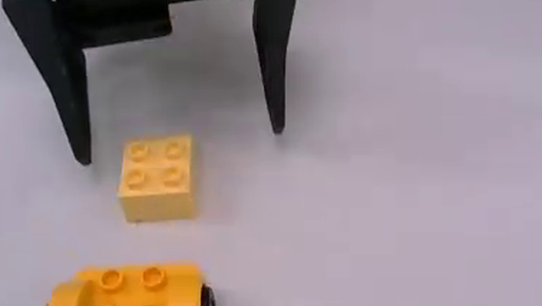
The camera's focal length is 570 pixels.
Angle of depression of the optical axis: 47 degrees
